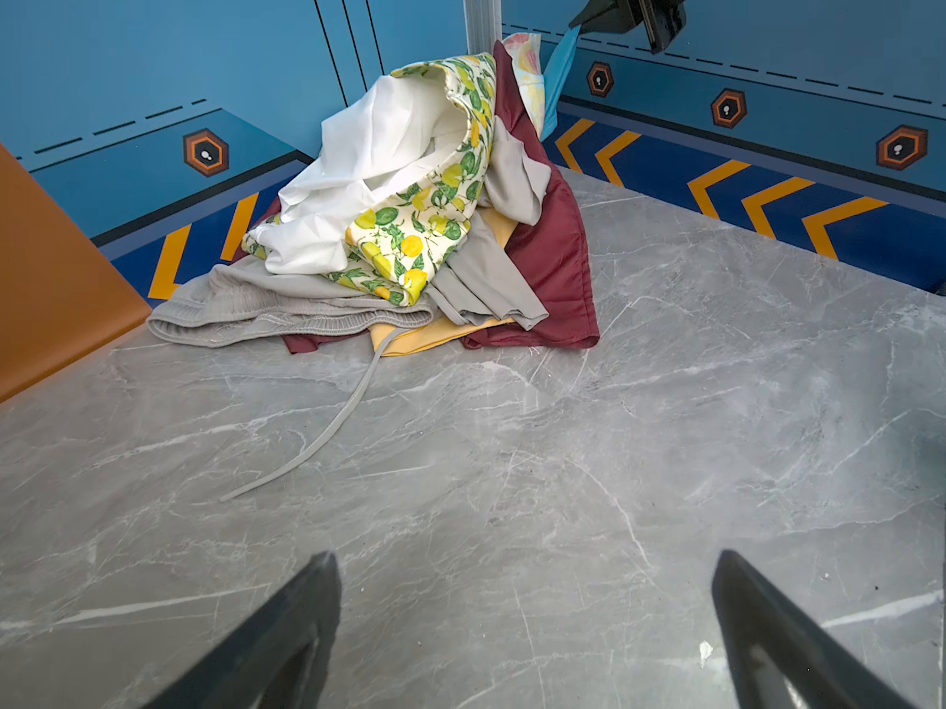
In the photo, does the lemon-print fabric at [402, 237] appear to the left of the hand? yes
The cloth at [379, 205] is the target. How far do I shift sideways and vertically to align? Slide 14.0 cm to the left and 3.0 cm up.
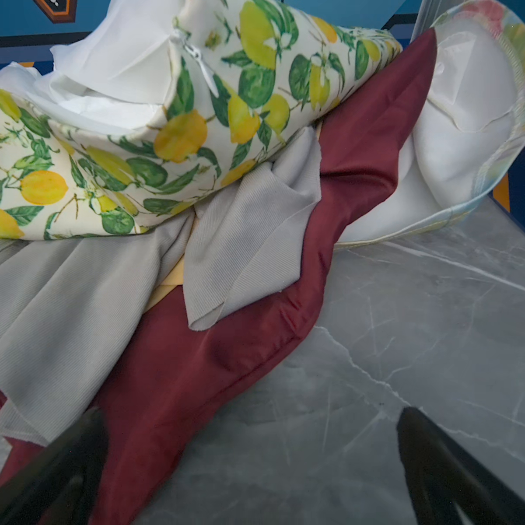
In the photo, does the cloth at [58, 327] appear to the left of the hand? yes
The lemon-print fabric at [266, 66] is the target. How far do I shift sideways and vertically to align? Slide 0.9 cm to the right and 9.9 cm up.
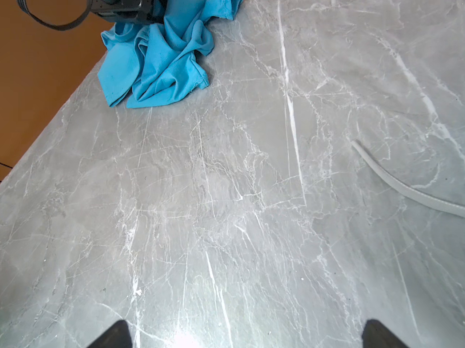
In the photo, does the cloth at [148, 65] appear to the left of the hand? yes
